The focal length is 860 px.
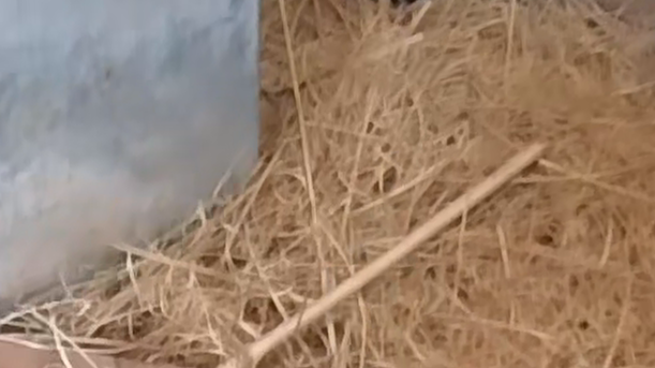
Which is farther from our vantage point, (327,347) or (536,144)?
(536,144)

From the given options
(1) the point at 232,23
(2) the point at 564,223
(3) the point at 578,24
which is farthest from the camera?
(3) the point at 578,24

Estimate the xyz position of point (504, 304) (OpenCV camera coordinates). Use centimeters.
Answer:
(18.6, 12.7, 91.0)

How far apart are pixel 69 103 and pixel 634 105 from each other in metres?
0.68

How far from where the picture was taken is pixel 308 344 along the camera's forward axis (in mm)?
885

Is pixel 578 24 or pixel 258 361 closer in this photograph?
pixel 258 361

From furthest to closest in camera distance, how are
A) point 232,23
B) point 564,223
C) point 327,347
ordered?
1. point 564,223
2. point 327,347
3. point 232,23

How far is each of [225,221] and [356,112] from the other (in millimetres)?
212

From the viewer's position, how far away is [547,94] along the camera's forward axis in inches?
41.69

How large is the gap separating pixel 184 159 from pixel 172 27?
16.5 centimetres

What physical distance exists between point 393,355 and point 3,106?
0.44 m

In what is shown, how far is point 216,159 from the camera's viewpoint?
0.89 m

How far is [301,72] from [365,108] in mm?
88

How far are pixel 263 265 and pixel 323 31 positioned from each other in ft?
1.42

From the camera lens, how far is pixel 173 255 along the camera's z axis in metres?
0.90

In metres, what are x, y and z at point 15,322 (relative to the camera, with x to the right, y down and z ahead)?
(-0.311, 0.138, 0.841)

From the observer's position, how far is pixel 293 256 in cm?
92.9

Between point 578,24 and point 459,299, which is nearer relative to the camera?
point 459,299

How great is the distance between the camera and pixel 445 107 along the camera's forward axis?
3.362ft

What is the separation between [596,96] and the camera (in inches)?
41.86

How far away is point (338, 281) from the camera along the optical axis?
36.26 inches

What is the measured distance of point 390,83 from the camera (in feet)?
3.37

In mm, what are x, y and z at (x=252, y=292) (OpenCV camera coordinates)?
(-79, 114, 896)
